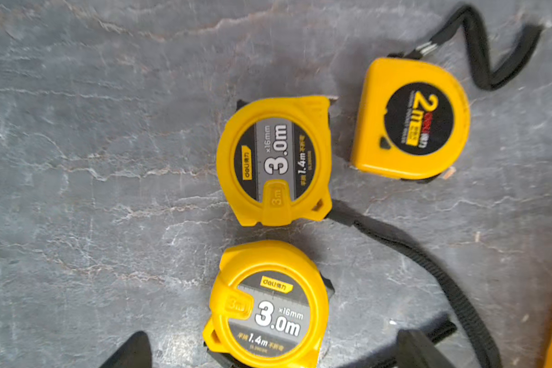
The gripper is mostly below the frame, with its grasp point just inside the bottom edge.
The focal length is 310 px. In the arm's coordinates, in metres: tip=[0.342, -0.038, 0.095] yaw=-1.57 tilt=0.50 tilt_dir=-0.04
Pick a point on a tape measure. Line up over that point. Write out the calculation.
Tape measure: at (267, 324)
Where the gripper would land: (268, 291)
Gap right in the image ≈ 0.000 m
Gap up in the image ≈ -0.015 m
Image right, in the arm's axes = (cos(yaw), sin(yaw)) = (cos(-1.57), sin(-1.57)) = (0.001, -1.000)
Image up, in the arm's axes = (-sin(yaw), cos(yaw)) = (1.000, 0.001)
Move = gap right * image right + gap up * image up = 0.000 * (0.001, -1.000) + (-0.015) * (1.000, 0.001) = (-0.015, 0.000) m
Target = tip + move = (0.342, -0.038) + (-0.015, 0.000) = (0.327, -0.038) m
Distance to move = sqrt((-0.015)^2 + 0.000^2) = 0.015 m
Lined up before moving (within 0.02 m)? 0.015 < 0.02, so yes
